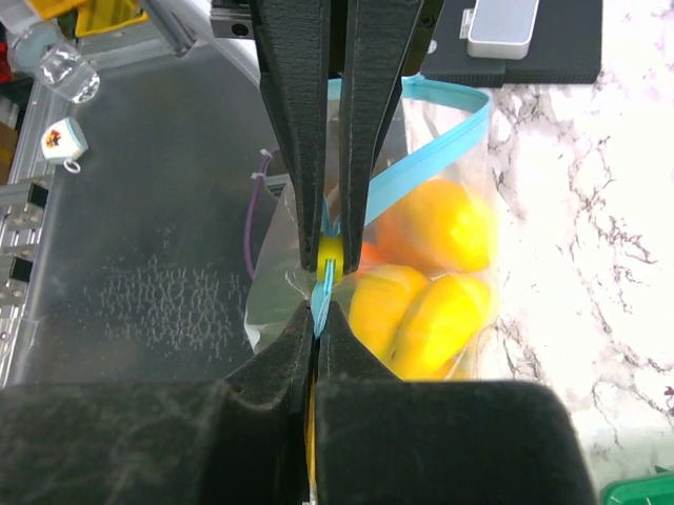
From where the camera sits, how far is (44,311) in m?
0.558

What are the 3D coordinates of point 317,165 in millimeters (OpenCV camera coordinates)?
(-7, -26, 119)

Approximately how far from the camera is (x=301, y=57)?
10.7 centimetres

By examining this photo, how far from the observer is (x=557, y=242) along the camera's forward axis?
428mm

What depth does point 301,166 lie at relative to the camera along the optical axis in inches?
4.67

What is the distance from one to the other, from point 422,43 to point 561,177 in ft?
1.211

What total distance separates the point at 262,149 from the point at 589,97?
40.0 cm

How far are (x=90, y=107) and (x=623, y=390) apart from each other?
2.669ft

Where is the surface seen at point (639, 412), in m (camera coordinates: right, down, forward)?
(0.268, 0.141, 0.365)

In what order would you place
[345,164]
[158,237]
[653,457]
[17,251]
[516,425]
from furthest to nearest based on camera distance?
[17,251]
[158,237]
[653,457]
[345,164]
[516,425]

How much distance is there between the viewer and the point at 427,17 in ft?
0.452

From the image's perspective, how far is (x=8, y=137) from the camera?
5.939ft

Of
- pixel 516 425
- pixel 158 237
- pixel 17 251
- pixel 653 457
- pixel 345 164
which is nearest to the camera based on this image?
pixel 516 425

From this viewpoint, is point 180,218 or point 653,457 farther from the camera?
point 180,218

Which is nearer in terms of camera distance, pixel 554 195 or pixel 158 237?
pixel 554 195

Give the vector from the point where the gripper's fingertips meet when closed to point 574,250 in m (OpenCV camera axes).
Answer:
(0.247, -0.024, 0.273)

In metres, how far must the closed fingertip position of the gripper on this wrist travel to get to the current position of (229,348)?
0.358

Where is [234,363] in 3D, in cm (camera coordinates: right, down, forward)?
(-12.0, 12.2, 46.6)

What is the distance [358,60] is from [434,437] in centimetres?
9.9

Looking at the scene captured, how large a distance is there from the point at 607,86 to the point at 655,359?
1.005 ft

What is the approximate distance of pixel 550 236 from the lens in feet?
1.418

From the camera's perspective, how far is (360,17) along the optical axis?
0.335 feet

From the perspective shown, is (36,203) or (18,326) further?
(36,203)

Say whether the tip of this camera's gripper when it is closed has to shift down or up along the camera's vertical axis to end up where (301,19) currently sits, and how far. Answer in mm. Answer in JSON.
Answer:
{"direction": "up", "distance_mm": 80}

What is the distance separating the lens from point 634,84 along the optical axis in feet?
1.519

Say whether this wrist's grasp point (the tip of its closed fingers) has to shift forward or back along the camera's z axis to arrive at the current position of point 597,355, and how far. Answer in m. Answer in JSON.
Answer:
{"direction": "forward", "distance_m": 0.238}

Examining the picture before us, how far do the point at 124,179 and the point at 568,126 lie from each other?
0.589 m
